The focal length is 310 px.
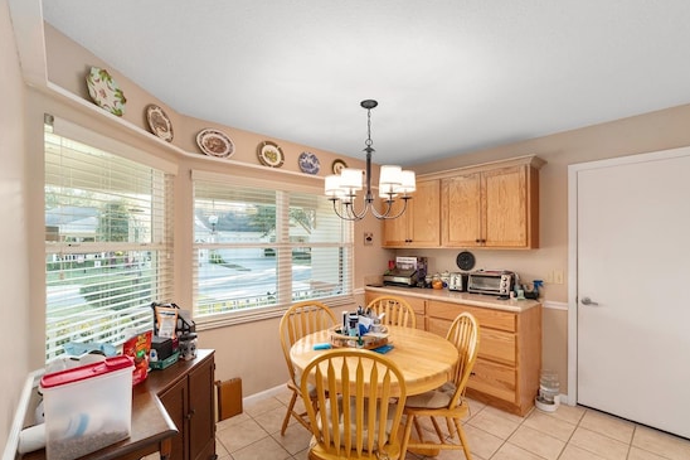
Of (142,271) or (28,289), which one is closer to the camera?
(28,289)

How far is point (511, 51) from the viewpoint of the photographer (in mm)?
1683

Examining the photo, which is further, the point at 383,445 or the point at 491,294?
the point at 491,294

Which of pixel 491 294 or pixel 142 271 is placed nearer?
pixel 142 271

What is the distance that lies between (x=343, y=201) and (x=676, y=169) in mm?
2555

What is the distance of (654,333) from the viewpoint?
7.56 feet

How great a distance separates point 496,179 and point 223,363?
3.06m

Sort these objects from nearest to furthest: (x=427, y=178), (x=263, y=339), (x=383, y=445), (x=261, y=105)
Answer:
(x=383, y=445) < (x=261, y=105) < (x=263, y=339) < (x=427, y=178)

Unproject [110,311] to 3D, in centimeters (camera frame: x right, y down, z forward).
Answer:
(-142, 50, 191)

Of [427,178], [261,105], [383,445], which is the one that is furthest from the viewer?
[427,178]

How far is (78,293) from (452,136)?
10.1 feet

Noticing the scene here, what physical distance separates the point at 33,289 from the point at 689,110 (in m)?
4.27

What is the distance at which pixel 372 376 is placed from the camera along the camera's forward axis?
1.40 metres

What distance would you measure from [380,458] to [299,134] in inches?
104

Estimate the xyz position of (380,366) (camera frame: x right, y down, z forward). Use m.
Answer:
(0.21, 0.78, 1.72)

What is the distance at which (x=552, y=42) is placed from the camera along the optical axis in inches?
63.1

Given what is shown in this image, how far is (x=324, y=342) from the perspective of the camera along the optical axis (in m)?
2.20

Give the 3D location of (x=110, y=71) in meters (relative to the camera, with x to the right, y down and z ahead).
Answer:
(-1.39, -0.94, 1.95)

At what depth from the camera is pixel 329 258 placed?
3581 mm

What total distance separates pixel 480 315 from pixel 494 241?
76cm

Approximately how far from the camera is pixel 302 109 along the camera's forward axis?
246 centimetres

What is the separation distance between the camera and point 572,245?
275cm

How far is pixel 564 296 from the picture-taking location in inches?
109
